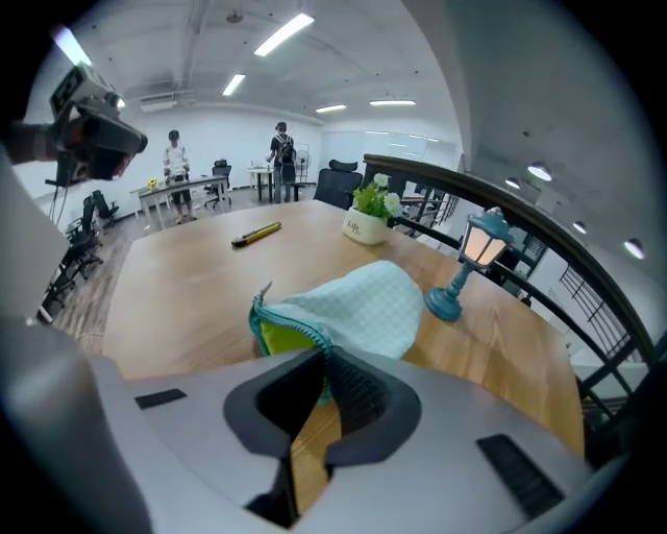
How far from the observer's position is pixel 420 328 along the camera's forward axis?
225mm

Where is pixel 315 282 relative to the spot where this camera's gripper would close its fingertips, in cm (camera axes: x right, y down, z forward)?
(-1.9, -3.2, 17.6)

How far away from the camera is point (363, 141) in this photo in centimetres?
441.8

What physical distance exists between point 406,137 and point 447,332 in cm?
571.3

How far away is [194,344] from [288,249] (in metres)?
0.26

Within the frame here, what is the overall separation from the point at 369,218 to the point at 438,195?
259.80 inches

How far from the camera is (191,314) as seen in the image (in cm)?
18.4

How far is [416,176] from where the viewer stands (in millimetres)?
510

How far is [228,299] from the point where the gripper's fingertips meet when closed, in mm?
189

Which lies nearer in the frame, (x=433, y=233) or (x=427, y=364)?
(x=427, y=364)

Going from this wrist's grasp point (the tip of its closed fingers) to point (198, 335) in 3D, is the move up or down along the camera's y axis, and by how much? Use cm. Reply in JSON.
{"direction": "down", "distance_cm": 3.2}

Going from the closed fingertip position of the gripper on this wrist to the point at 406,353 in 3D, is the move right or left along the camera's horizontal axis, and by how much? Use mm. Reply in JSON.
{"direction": "right", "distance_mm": 113}

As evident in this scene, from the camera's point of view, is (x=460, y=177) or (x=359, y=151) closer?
(x=460, y=177)

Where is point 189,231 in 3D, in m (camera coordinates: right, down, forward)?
(-0.435, -0.123, 0.384)

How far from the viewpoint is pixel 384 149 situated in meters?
4.12

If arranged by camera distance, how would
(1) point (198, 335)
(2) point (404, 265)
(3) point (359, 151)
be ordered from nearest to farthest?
1. (1) point (198, 335)
2. (2) point (404, 265)
3. (3) point (359, 151)

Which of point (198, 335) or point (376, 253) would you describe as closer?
point (198, 335)

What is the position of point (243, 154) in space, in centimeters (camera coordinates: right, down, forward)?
(-300.2, -403.6, 433.6)

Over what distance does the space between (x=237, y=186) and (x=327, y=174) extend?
16.388 ft

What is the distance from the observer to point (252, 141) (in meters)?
4.24

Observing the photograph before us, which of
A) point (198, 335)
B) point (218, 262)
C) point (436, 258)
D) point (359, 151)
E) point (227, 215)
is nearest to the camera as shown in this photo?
point (198, 335)

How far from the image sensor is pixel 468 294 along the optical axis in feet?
1.02

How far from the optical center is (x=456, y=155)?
9.598ft

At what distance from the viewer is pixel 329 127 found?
4912 mm

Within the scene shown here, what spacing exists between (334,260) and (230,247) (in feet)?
0.81

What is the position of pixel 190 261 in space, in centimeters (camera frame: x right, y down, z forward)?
(-30.3, -2.1, 27.6)

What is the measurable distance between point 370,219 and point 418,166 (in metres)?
0.37
